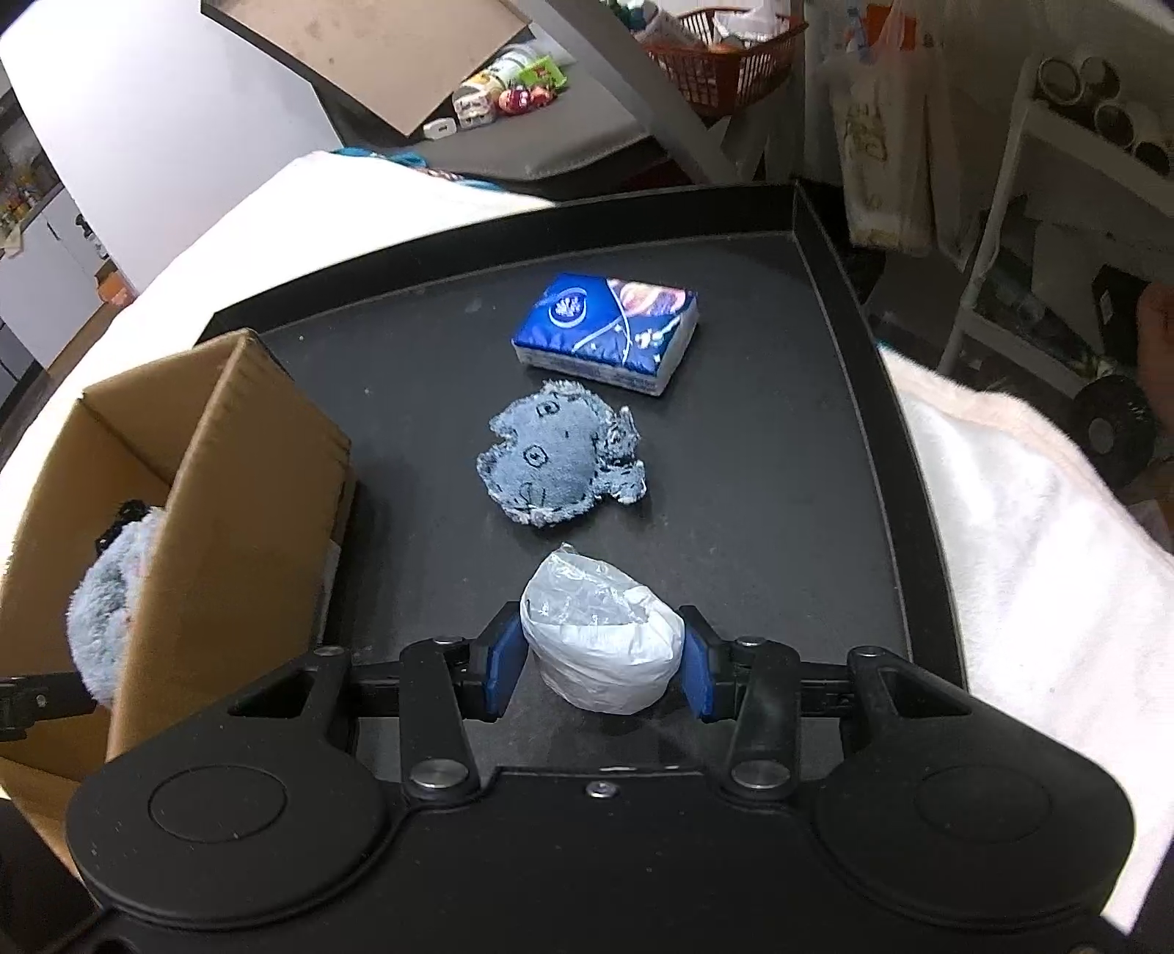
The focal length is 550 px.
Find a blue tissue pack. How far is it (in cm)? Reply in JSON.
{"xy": [610, 330], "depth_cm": 23.3}
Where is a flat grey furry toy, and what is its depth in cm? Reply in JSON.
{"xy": [562, 462], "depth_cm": 20.7}
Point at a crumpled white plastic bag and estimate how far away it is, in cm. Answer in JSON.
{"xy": [602, 638], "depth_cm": 11.6}
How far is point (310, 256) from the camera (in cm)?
39.8
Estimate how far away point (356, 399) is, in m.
0.278
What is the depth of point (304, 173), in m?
0.541
